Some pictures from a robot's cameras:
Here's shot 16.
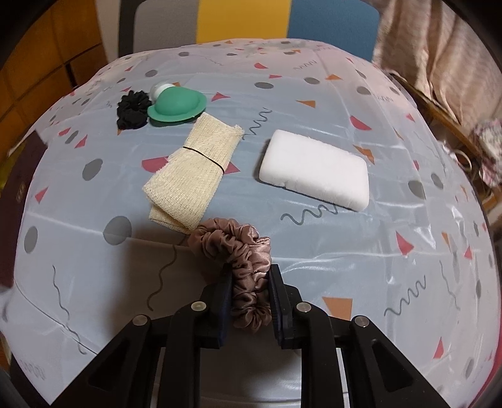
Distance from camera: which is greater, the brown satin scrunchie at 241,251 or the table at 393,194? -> From the camera's viewpoint, the farther of the brown satin scrunchie at 241,251 and the table at 393,194 is the table.
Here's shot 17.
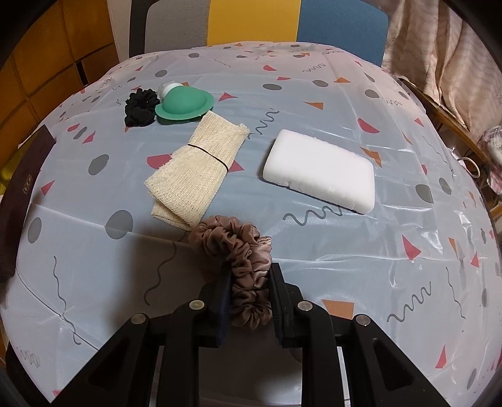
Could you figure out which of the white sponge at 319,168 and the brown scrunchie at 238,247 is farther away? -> Of the white sponge at 319,168 and the brown scrunchie at 238,247, the more distant from the viewpoint is the white sponge.
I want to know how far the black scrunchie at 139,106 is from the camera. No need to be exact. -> Measured from the camera, the black scrunchie at 139,106 is 0.18 m away.
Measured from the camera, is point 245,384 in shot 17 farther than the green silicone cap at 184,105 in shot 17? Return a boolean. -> false
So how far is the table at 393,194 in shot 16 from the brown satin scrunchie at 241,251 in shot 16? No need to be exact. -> The actual distance between the table at 393,194 in shot 16 and the brown satin scrunchie at 241,251 in shot 16 is close to 0.17 m.
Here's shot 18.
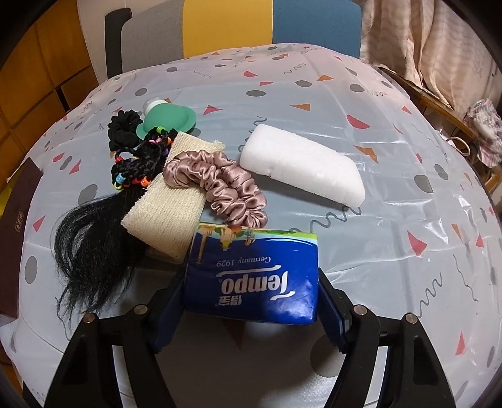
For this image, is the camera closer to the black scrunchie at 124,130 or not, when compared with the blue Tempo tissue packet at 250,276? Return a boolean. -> false
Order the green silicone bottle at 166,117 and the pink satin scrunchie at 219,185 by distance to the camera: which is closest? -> Of the green silicone bottle at 166,117 and the pink satin scrunchie at 219,185, the one in front from the camera's view is the pink satin scrunchie.
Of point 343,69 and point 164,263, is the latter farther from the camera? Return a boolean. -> false
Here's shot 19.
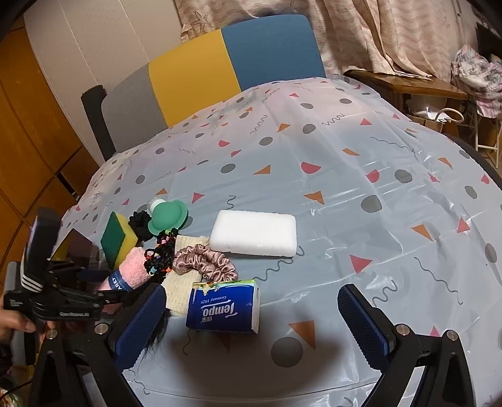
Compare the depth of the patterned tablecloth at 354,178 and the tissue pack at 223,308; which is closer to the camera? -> Comparing the patterned tablecloth at 354,178 and the tissue pack at 223,308, the smaller distance from the camera belongs to the tissue pack.
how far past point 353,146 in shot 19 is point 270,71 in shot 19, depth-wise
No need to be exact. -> Along the viewing axis, point 270,71 in shot 19 lies beyond point 353,146 in shot 19 by 0.41 m.
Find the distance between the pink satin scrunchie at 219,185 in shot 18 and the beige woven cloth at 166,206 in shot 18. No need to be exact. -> The straight-line distance between the pink satin scrunchie at 219,185 in shot 18 and the beige woven cloth at 166,206 in shot 18 is 0.04 m.
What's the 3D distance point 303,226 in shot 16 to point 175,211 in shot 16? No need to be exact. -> Straight-line distance, point 303,226 in shot 16 to point 175,211 in shot 16: 0.09 m.
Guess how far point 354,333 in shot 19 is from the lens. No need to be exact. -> The camera's distance to point 354,333 in shot 19 comes out to 0.07 m.
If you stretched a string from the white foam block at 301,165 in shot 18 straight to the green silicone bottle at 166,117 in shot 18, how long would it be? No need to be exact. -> The white foam block at 301,165 in shot 18 and the green silicone bottle at 166,117 in shot 18 sit about 0.16 m from each other.
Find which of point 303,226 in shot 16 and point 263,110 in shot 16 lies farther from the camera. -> As for point 303,226 in shot 16 and point 263,110 in shot 16, the farther away is point 263,110 in shot 16.
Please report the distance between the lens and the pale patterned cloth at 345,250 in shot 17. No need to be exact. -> Measured from the camera, the pale patterned cloth at 345,250 in shot 17 is 0.13 m away.
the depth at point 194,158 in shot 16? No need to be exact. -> Along the camera's viewing axis, point 194,158 in shot 16 is 0.14 m out.
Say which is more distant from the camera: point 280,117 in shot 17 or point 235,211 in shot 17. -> Of point 280,117 in shot 17 and point 235,211 in shot 17, the one sitting further away is point 280,117 in shot 17.
